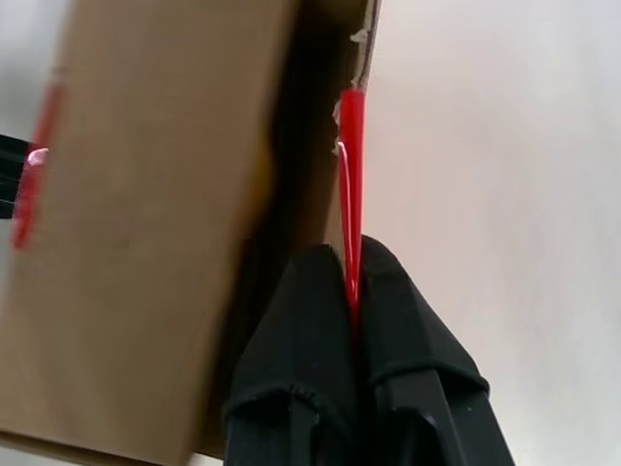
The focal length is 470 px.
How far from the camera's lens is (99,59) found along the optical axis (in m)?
0.102

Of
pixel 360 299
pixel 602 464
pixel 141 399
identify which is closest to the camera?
pixel 360 299

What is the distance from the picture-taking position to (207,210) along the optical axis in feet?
0.335

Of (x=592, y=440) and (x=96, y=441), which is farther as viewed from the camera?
(x=592, y=440)

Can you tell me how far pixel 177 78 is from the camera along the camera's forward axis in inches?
4.03

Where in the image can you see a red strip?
(351, 160)

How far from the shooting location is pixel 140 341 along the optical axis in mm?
99

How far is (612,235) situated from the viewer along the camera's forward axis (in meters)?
0.200

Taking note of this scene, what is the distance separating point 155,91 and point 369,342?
0.073 meters

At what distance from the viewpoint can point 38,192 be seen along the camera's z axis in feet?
0.329

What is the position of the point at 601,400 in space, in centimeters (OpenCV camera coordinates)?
(12.2, 7.1, 19.9)

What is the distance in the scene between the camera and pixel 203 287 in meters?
0.101

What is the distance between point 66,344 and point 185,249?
1.20 inches

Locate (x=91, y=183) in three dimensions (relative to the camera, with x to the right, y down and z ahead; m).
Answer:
(-0.047, -0.011, 0.101)

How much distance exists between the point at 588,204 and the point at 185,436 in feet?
0.614

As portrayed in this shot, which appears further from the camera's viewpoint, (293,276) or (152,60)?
(152,60)

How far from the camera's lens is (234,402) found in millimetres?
60

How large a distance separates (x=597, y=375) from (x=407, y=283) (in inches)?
6.89
